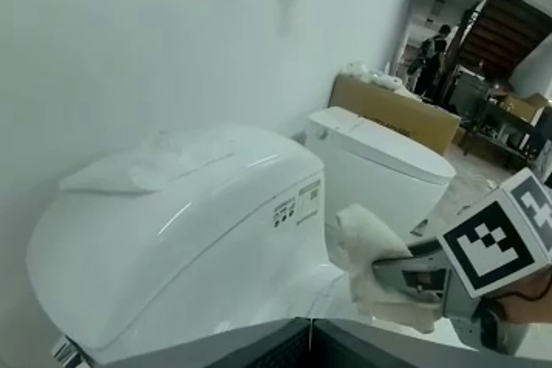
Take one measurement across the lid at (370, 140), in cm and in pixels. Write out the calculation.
Physical span ≈ 67.6 cm
Edges: (310, 114), (454, 176)
Span in pixels = sqrt((454 - 310)^2 + (176 - 114)^2) = 157 px
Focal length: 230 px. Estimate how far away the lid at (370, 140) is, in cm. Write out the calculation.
Depth = focal length * physical span / span in pixels = 230 * 67.6 / 157 = 99.0 cm
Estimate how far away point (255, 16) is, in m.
0.529
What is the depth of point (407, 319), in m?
0.254
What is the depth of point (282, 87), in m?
0.835
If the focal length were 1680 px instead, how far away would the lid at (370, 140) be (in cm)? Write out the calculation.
Depth = focal length * physical span / span in pixels = 1680 * 67.6 / 157 = 723.4 cm
